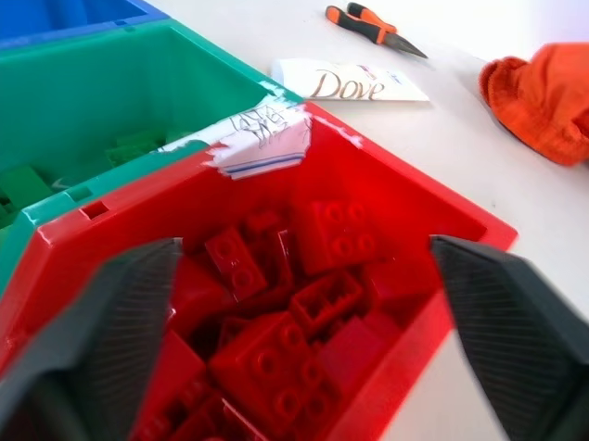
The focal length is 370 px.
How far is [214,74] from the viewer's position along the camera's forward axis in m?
0.223

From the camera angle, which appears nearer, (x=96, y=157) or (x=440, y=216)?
(x=440, y=216)

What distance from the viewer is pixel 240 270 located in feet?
0.524

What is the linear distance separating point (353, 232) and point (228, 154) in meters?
0.069

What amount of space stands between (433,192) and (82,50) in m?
0.202

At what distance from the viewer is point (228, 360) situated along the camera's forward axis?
0.125 metres

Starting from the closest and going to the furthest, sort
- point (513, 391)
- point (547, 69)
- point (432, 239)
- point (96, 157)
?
point (513, 391) → point (432, 239) → point (96, 157) → point (547, 69)

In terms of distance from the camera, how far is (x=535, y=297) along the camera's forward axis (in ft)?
0.216

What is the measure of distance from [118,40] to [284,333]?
19.5 cm

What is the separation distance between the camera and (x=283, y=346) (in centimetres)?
13.4

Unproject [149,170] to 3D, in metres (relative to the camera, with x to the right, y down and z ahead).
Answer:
(-0.056, -0.020, 0.142)

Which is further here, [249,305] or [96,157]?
[96,157]

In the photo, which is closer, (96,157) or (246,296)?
(246,296)

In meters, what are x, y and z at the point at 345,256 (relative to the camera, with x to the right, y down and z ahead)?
(0.023, 0.016, 0.168)

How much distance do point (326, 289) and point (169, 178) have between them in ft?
0.273

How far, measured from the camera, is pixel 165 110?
26.1cm

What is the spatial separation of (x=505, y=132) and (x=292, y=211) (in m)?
0.314

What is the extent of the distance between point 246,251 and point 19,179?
0.467 feet

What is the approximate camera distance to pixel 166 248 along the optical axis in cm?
9.5

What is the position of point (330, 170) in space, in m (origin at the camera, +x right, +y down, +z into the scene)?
(0.019, -0.027, 0.197)

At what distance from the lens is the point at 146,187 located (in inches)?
5.35

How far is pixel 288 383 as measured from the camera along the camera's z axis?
0.129 meters

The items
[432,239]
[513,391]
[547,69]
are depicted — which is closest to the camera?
[513,391]
